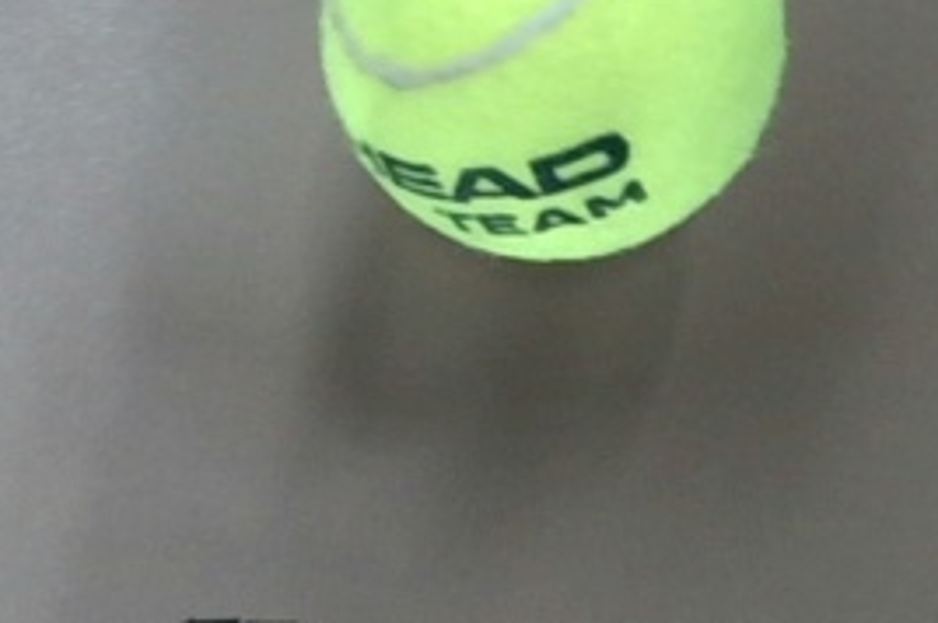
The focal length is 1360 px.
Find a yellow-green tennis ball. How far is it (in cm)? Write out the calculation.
Position in the image: (558, 5)
Edges: (323, 33), (782, 33)
Apparent size = 782 − 323 = 459 px
Physical size ≈ 6.3 cm
Distance = focal length × physical size ÷ apparent size = 1360 × 6.3 ÷ 459 = 18.7 cm
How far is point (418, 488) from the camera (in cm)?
24.0
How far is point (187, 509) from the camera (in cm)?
24.1
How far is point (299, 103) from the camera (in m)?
0.23
